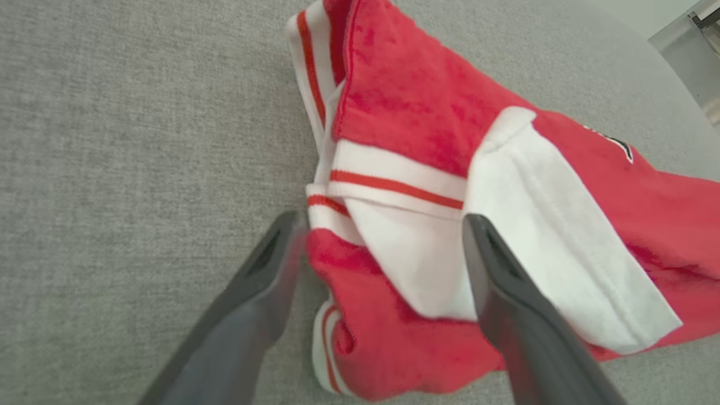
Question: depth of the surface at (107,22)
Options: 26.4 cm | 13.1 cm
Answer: 13.1 cm

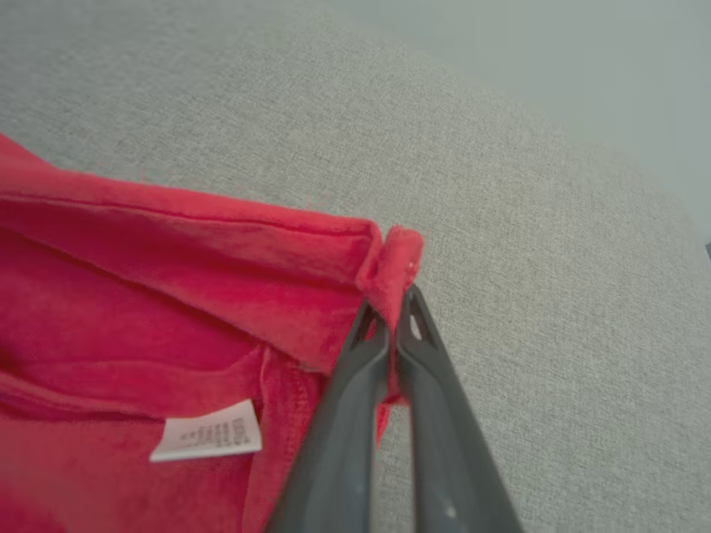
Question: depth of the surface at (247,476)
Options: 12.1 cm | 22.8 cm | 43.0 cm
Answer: 12.1 cm

